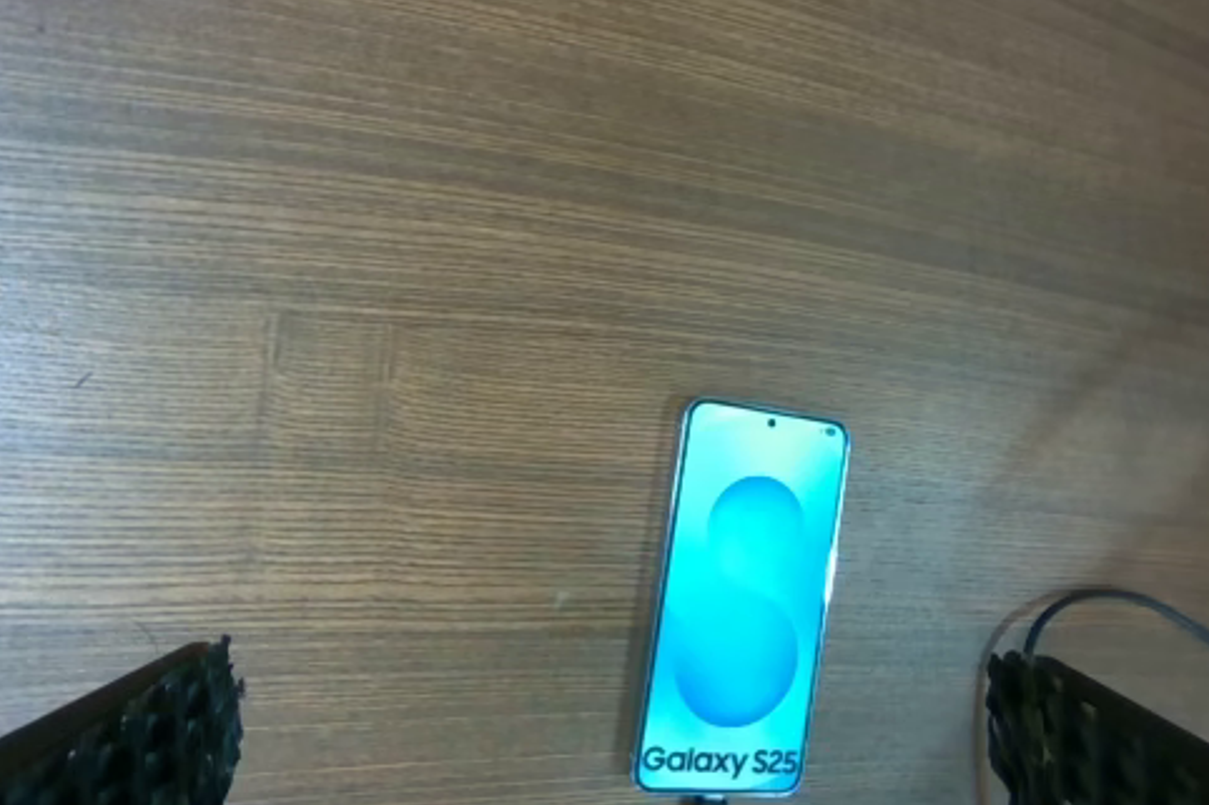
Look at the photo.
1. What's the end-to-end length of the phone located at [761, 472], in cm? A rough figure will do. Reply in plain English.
The longest measurement of the phone located at [761, 472] is around 14 cm.
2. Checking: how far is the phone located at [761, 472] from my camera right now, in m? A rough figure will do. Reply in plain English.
From the viewpoint of this photo, the phone located at [761, 472] is 0.31 m away.
